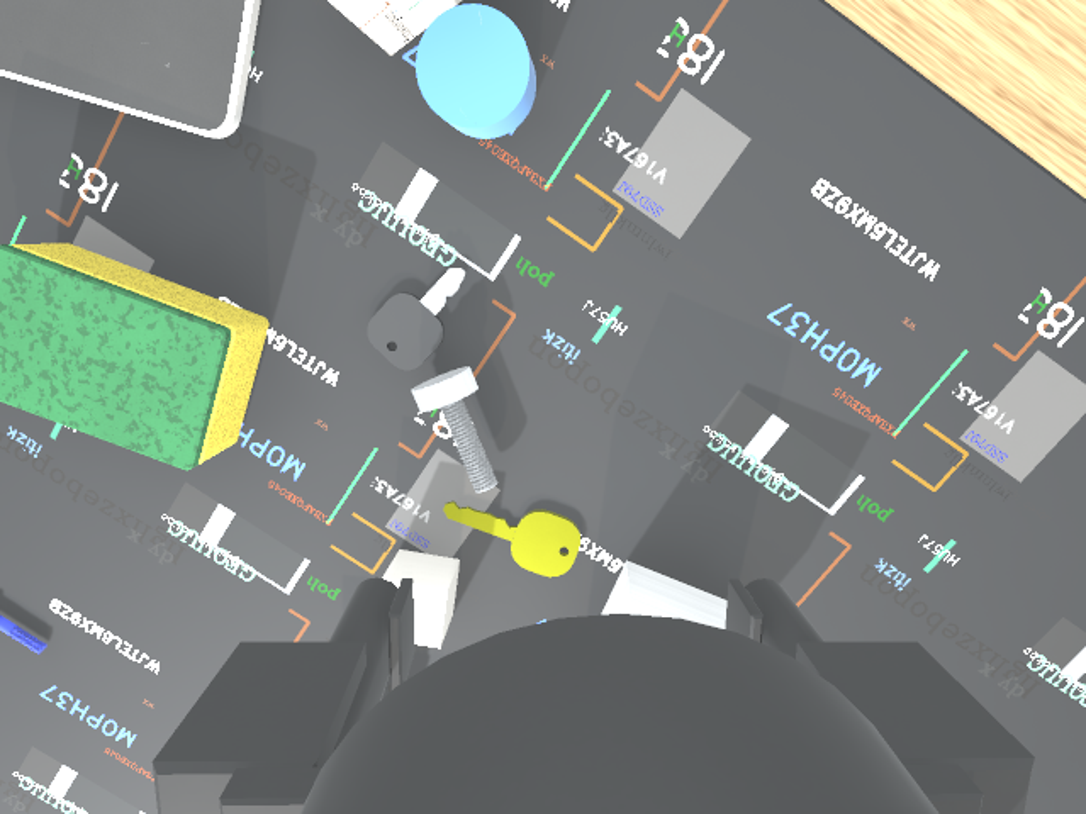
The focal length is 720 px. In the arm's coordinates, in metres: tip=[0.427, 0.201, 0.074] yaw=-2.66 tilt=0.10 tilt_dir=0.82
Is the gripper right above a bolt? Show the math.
Bolt: at (459, 421)
Spot straight below the gripper: (582, 427)
Gap right in the image: about -0.047 m
Gap up in the image: about 0.005 m
Image right, in the arm's axes = (cos(yaw), sin(yaw)) = (cos(-2.66), sin(-2.66)) = (-0.886, -0.463)
Image up, in the arm's axes = (-sin(yaw), cos(yaw)) = (0.463, -0.886)
Move = gap right * image right + gap up * image up = -0.047 * (-0.886, -0.463) + 0.005 * (0.463, -0.886) = (0.044, 0.017) m
Goal = tip + move = (0.427, 0.201) + (0.044, 0.017) = (0.471, 0.218) m
Length of the move = sqrt(0.044^2 + 0.017^2) = 0.047 m
Lined up (within 0.02 m)? 0.047 >= 0.02, so no
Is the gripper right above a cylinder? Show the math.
Cylinder: at (475, 70)
Spot straight below the gripper: (582, 427)
Gap right in the image: about -0.037 m
Gap up in the image: about 0.126 m
Image right, in the arm's axes = (cos(yaw), sin(yaw)) = (cos(-2.66), sin(-2.66)) = (-0.886, -0.463)
Image up, in the arm's axes = (-sin(yaw), cos(yaw)) = (0.463, -0.886)
Move = gap right * image right + gap up * image up = -0.037 * (-0.886, -0.463) + 0.126 * (0.463, -0.886) = (0.091, -0.095) m
Goal = tip + move = (0.427, 0.201) + (0.091, -0.095) = (0.518, 0.106) m
Length of the move = sqrt(0.091^2 + (-0.095)^2) = 0.132 m
Lined up (within 0.02 m)? 0.132 >= 0.02, so no
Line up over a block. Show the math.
Block: at (428, 592)
Spot straight below the gripper: (582, 427)
Gap right in the image: about -0.058 m
Gap up in the image: about -0.061 m
Image right, in the arm's axes = (cos(yaw), sin(yaw)) = (cos(-2.66), sin(-2.66)) = (-0.886, -0.463)
Image up, in the arm's axes = (-sin(yaw), cos(yaw)) = (0.463, -0.886)
Move = gap right * image right + gap up * image up = -0.058 * (-0.886, -0.463) + (-0.061) * (0.463, -0.886) = (0.023, 0.081) m
Goal = tip + move = (0.427, 0.201) + (0.023, 0.081) = (0.450, 0.282) m
Length of the move = sqrt(0.023^2 + 0.081^2) = 0.084 m
Lined up already (within 0.02 m)? 0.084 >= 0.02, so no
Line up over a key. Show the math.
Key: at (528, 536)
Spot straight below the gripper: (582, 427)
Gap right in the image: about -0.021 m
Gap up in the image: about -0.047 m
Image right, in the arm's axes = (cos(yaw), sin(yaw)) = (cos(-2.66), sin(-2.66)) = (-0.886, -0.463)
Image up, in the arm's axes = (-sin(yaw), cos(yaw)) = (0.463, -0.886)
Move = gap right * image right + gap up * image up = -0.021 * (-0.886, -0.463) + (-0.047) * (0.463, -0.886) = (-0.003, 0.051) m
Goal = tip + move = (0.427, 0.201) + (-0.003, 0.051) = (0.424, 0.252) m
Length of the move = sqrt((-0.003)^2 + 0.051^2) = 0.051 m
Lined up already (within 0.02 m)? 0.051 >= 0.02, so no
